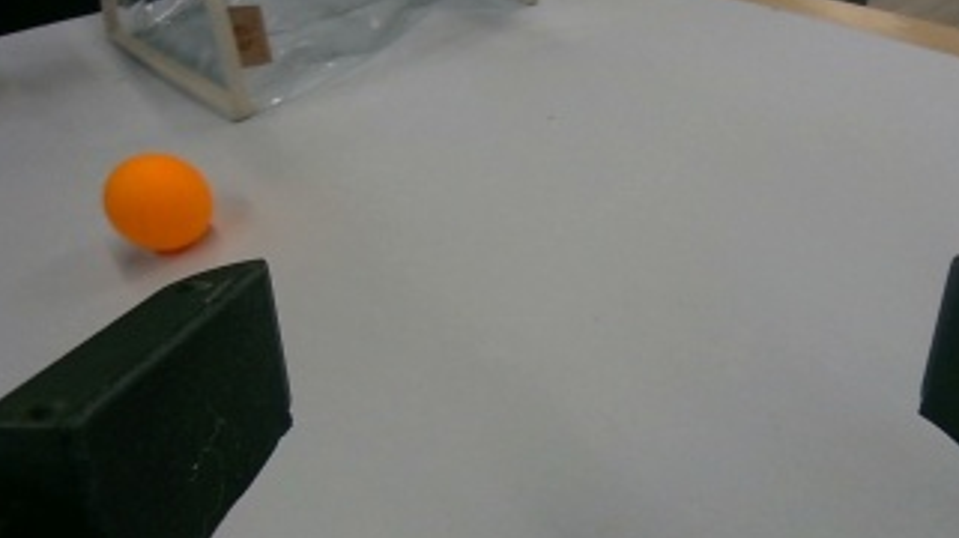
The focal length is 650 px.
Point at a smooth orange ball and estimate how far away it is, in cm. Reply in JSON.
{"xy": [156, 186], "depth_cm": 26.1}
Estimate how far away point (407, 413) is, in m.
0.209
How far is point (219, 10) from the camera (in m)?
0.340
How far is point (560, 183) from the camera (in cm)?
30.2
